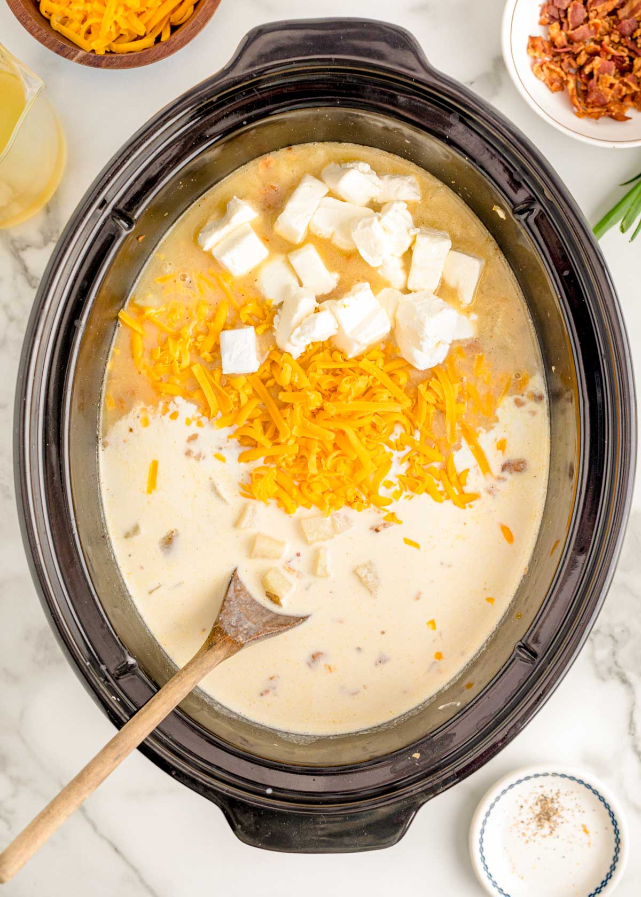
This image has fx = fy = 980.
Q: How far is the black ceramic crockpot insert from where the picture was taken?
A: From the lens, the black ceramic crockpot insert is about 433 mm away.
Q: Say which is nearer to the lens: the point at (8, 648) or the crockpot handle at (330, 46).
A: In the depth comparison of the point at (8, 648) and the crockpot handle at (330, 46), the closer one is the crockpot handle at (330, 46).
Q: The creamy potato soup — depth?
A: The distance from the camera to the creamy potato soup is 431 mm.
